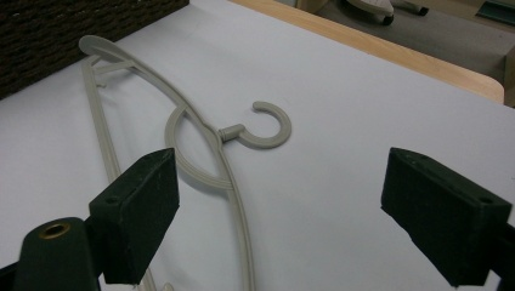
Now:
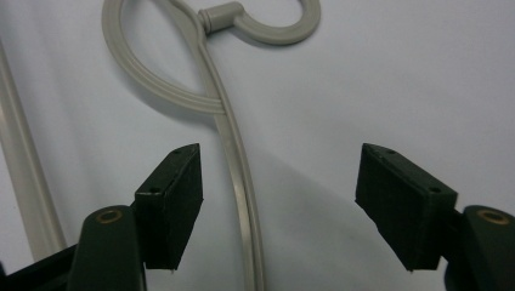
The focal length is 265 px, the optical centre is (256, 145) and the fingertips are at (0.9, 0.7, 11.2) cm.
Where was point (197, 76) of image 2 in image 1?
[217, 168]
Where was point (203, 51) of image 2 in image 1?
[220, 152]
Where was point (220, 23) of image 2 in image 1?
[231, 136]
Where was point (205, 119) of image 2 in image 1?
[221, 192]
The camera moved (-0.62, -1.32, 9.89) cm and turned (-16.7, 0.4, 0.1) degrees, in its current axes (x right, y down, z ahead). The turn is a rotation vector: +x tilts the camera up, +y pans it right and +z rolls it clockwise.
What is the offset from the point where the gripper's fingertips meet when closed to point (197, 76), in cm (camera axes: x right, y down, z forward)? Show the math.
Same point in image 1: (217, 168)
Lens distortion: small
Corrected for the turn = (217, 168) rotated by (16.7, -0.4, -0.1) degrees = (214, 90)
Disparity in x = 214 - 197 = 17 px
Pixels from centre = 214 - 256 = -42 px
Depth = (focal length * move right - pixels from centre * move ahead) / disparity = (265 * (-0.62) - (-42) * 9.89) / 17 = (-164.3 - (-415.38)) / 17 = 251.08 / 17 = 14.8 cm
Right of the camera = (x - centre x) * depth / focal length = (197 - 256) * 14.8 / 265 = -3.3 cm
Down from the camera = (y - centre y) * depth / focal length = (76 - 145) * 14.8 / 265 = -3.9 cm
From the fingertips = (right, down, depth) - fingertips = (-3.3, -3.9, 14.8) - (0.9, 0.7, 11.2) = (-4.2, -4.6, 3.6) cm
If I closed now, would that point be between the fingertips? no
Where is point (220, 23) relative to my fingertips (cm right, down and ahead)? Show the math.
Same point in image 1: (231, 136)
Lens distortion: small
Corrected for the turn = (231, 136) rotated by (16.7, -0.4, -0.1) degrees = (228, 56)
Disparity in y = 56 - 23 = 33 px
Pixels from centre = 56 - 145 = -89 px
Depth = (focal length * move down - pixels from centre * move ahead) / disparity = (265 * (-1.32) - (-89) * 9.89) / 33 = (-349.8 - (-880.21)) / 33 = 530.41 / 33 = 16.1 cm
Right of the camera = (x - centre x) * depth / focal length = (220 - 256) * 16.1 / 265 = -2.2 cm
Down from the camera = (y - centre y) * depth / focal length = (23 - 145) * 16.1 / 265 = -7.4 cm
From the fingertips = (right, down, depth) - fingertips = (-2.2, -7.4, 16.1) - (0.9, 0.7, 11.2) = (-3.1, -8.1, 4.9) cm
If I closed now, would that point be between the fingertips? no
